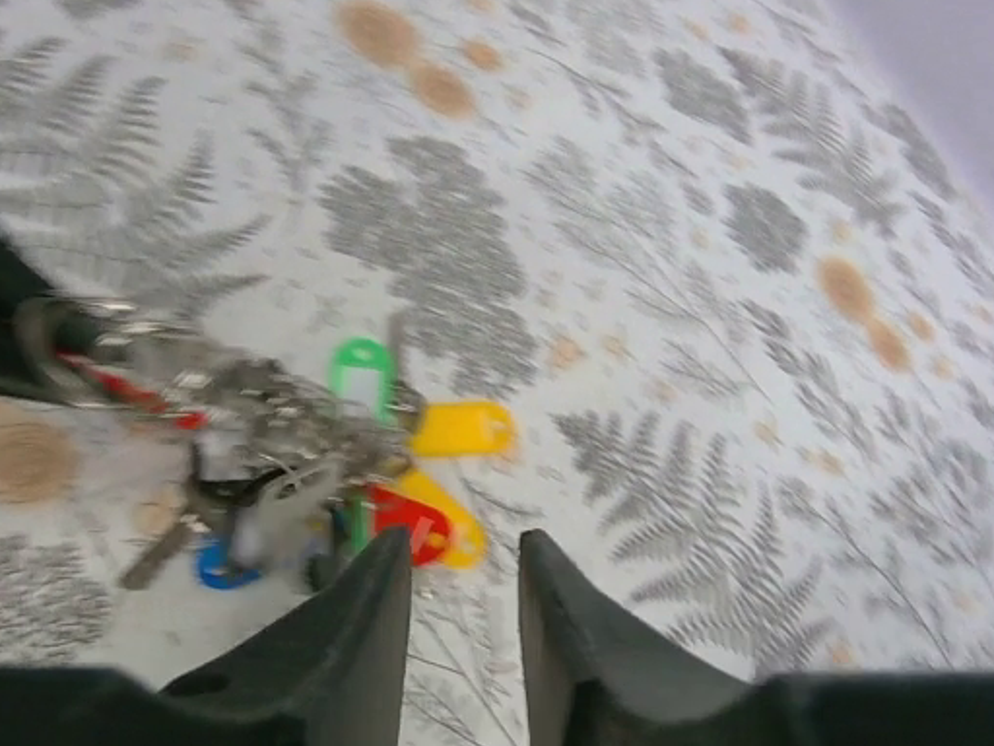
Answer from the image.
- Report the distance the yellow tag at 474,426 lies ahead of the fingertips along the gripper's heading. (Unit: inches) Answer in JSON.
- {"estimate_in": 4.7}
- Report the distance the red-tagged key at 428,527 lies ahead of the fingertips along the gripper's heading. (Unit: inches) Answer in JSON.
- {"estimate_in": 2.6}
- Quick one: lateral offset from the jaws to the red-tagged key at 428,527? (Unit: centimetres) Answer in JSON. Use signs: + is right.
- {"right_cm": -1.3}
